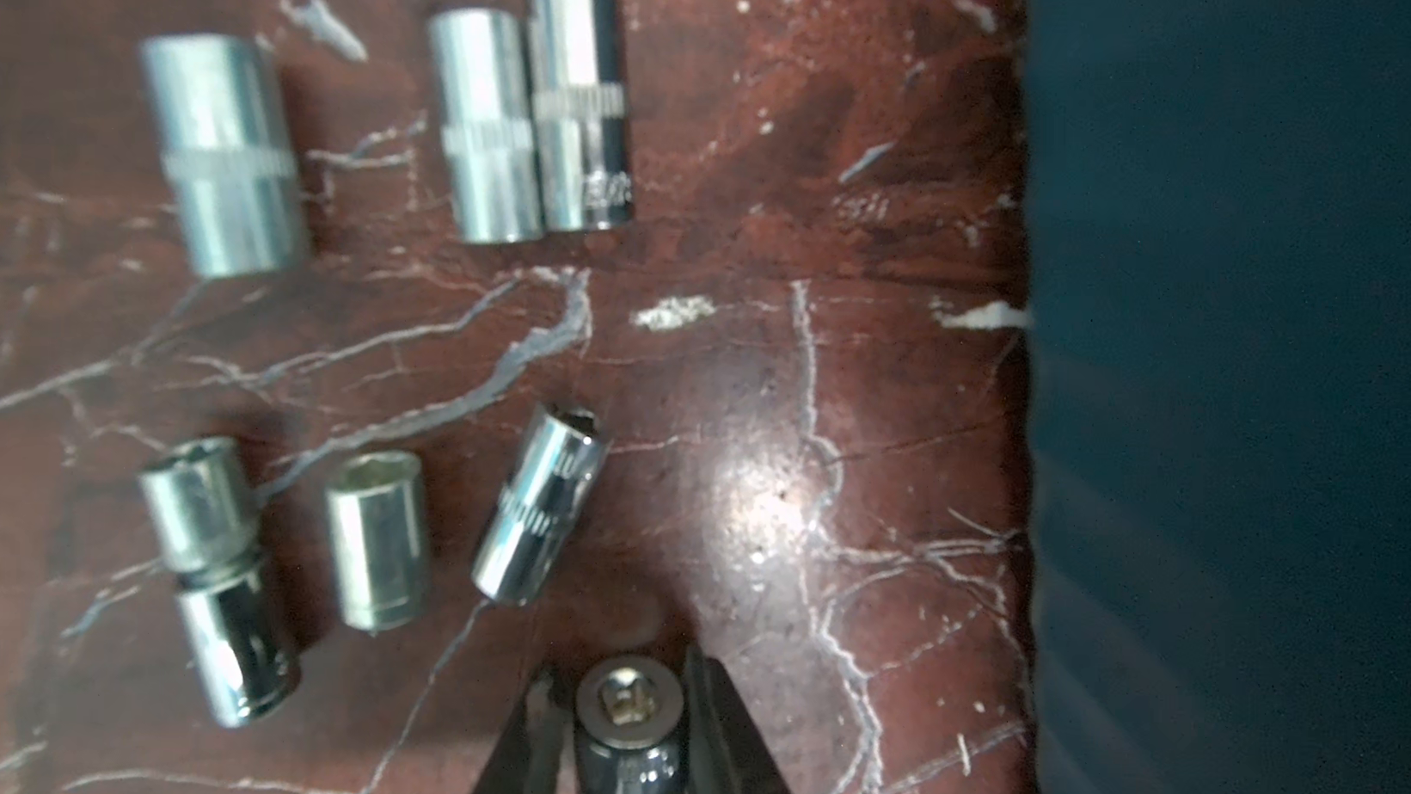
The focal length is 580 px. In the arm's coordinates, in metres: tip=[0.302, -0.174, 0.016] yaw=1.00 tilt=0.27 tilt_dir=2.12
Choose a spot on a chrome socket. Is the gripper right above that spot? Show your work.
Chrome socket: at (621, 708)
Going straight down, the gripper lands at: (626, 683)
Error right in the picture ≈ -0.002 m
Error up in the picture ≈ 0.001 m
Picture right, in the arm's axes = (cos(yaw), sin(yaw)) = (cos(1.00), sin(1.00)) = (0.540, 0.841)
Picture up, in the arm's axes = (-sin(yaw), cos(yaw)) = (-0.841, 0.540)
Move = error right × picture right + error up × picture up = -0.002 × (0.540, 0.841) + 0.001 × (-0.841, 0.540) = (-0.002, -0.001) m
New position = tip + move = (0.302, -0.174) + (-0.002, -0.001) = (0.300, -0.175) m
Length of the move = √((-0.002)² + (-0.001)²) = 0.002 m
Lined up (within 0.02 m)? 0.002 < 0.02, so yes
